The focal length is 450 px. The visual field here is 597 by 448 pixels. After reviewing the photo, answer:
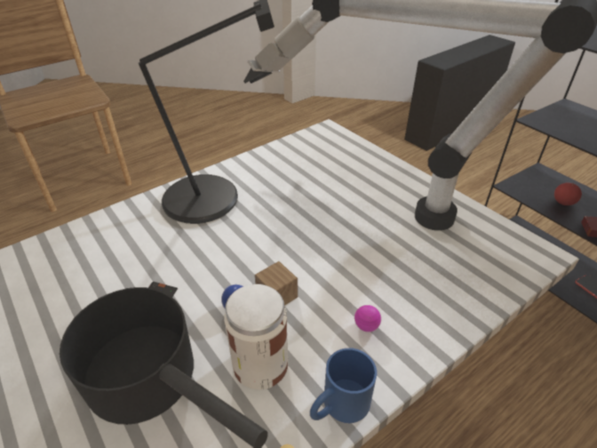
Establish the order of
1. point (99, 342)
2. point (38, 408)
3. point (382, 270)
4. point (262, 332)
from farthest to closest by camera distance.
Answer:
point (382, 270)
point (99, 342)
point (38, 408)
point (262, 332)

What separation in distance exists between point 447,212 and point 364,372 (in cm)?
41.3

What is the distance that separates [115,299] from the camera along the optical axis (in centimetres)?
67.1

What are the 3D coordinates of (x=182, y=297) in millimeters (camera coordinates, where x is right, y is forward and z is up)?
(-204, 779, -129)

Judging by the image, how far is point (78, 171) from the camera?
93.97 inches

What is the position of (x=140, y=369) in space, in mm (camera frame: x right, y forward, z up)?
(-239, 667, -220)

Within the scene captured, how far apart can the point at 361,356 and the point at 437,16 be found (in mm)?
548

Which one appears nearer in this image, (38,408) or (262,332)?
(262,332)

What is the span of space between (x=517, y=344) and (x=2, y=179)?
2548 millimetres

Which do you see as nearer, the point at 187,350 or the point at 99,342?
the point at 187,350

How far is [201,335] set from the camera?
719 millimetres

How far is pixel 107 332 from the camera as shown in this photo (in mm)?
692

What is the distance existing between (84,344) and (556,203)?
1.662 m

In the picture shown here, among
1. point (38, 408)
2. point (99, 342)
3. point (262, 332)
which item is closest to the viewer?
point (262, 332)

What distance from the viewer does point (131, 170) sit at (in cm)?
239.1

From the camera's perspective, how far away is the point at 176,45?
763 mm

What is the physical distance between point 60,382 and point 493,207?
1.978 metres

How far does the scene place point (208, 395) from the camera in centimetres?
52.5

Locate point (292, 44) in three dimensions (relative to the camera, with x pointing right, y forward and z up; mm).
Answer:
(-13, 924, 369)

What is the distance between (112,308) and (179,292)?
13.4 cm

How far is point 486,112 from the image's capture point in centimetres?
74.1

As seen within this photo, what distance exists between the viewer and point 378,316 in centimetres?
70.8
